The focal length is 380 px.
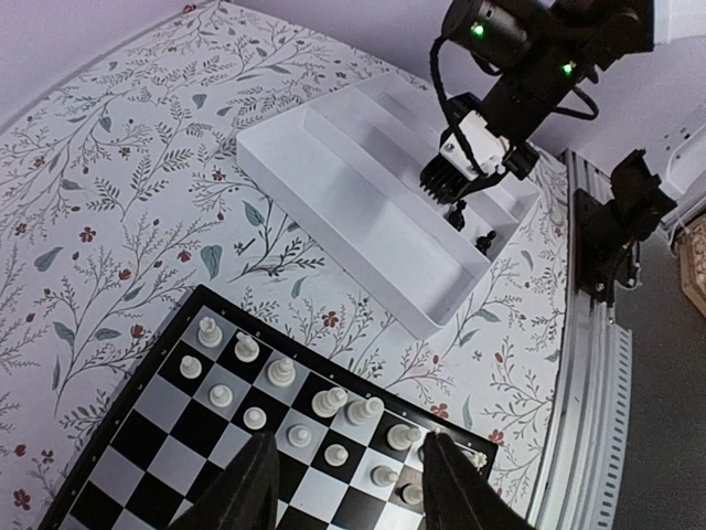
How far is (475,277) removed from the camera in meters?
0.364

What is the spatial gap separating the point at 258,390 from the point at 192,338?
0.062 meters

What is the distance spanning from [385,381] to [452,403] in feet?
0.211

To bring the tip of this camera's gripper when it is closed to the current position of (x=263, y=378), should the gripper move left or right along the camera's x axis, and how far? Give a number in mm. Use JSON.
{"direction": "left", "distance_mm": 63}

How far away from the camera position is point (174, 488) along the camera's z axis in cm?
20.0

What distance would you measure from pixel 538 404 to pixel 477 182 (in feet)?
0.730

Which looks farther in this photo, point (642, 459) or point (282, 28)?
point (282, 28)

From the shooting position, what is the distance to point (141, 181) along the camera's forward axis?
1.080ft

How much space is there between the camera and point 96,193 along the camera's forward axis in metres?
0.309

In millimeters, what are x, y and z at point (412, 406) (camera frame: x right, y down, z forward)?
(48, 114, 275)

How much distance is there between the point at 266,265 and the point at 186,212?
0.093 meters

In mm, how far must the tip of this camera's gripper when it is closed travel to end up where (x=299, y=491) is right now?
170

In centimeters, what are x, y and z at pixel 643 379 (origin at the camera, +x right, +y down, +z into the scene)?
(38.4, 15.6, 37.1)

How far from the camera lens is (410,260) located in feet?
1.189

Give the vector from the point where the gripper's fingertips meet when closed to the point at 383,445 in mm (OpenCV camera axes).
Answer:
(24, 84, 159)

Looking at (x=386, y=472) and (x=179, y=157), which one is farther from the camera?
(x=179, y=157)

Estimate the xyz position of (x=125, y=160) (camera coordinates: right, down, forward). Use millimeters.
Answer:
(-234, -104, 336)

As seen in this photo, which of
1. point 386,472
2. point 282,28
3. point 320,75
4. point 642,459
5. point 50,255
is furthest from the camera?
point 282,28

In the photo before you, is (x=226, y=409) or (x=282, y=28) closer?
(x=226, y=409)

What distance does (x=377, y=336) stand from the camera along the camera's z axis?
1.036 ft

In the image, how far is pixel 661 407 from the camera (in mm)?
357

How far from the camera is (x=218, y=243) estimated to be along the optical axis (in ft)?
1.048

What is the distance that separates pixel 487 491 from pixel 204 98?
1.545ft

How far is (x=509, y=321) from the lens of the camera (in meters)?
0.360

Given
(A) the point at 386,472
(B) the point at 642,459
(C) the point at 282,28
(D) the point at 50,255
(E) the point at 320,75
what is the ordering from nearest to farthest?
(A) the point at 386,472 < (D) the point at 50,255 < (B) the point at 642,459 < (E) the point at 320,75 < (C) the point at 282,28

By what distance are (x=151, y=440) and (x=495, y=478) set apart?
27.7cm

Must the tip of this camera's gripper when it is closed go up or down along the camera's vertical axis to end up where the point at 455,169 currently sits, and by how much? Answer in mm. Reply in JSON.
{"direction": "up", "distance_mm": 123}
